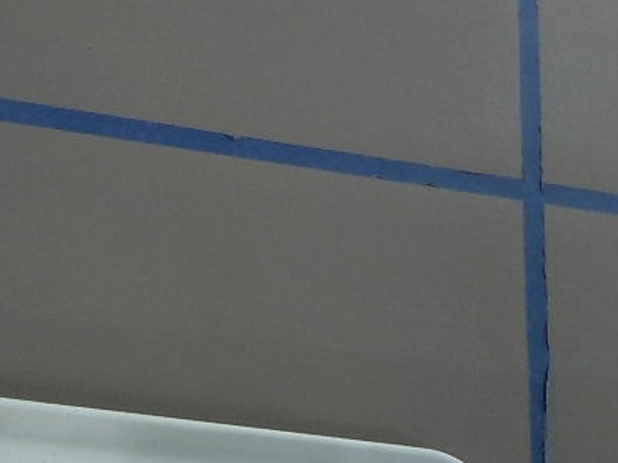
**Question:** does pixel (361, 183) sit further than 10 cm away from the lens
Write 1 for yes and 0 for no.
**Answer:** 1

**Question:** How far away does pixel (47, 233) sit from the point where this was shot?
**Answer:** 27.5 cm

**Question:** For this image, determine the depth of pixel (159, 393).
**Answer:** 26.2 cm

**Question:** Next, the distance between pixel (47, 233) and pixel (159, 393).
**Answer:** 7.5 cm

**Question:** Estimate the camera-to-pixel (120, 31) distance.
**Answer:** 31.1 cm

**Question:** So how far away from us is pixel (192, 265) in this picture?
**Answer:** 28.1 cm

